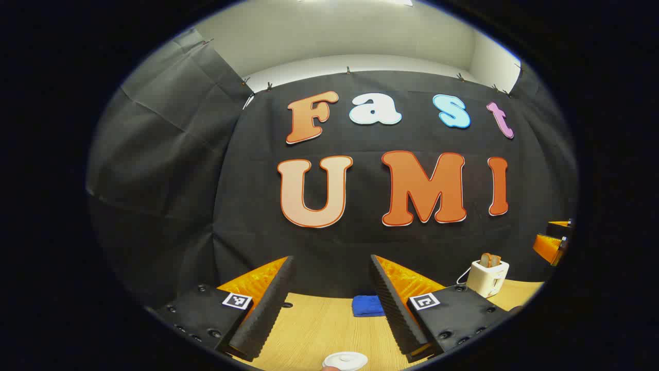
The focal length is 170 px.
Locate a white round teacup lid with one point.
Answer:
(345,360)

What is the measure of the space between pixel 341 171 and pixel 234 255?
0.65m

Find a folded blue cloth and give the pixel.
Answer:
(368, 305)

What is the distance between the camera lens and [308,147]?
2.338 ft

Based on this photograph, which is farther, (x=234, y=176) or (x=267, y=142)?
(x=267, y=142)

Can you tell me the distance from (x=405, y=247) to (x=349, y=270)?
246 mm

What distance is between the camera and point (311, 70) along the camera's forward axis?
0.98 m

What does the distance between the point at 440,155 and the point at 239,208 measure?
908 millimetres

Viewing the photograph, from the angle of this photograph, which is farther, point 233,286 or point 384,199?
point 384,199

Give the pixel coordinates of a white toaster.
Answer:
[489, 277]

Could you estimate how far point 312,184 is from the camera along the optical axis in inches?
26.53

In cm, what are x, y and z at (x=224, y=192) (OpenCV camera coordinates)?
(-49.0, 2.1, 65.7)

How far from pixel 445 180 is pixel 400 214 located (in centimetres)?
23.5

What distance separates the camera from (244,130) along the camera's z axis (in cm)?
77.0

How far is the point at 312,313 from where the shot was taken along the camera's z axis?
1.508 feet

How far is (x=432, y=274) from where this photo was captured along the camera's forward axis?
486 mm

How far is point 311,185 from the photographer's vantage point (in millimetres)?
675

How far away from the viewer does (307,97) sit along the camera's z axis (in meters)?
0.79

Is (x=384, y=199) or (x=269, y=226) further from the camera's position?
(x=269, y=226)

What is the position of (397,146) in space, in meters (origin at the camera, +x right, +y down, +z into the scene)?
(0.278, -0.200, 0.615)
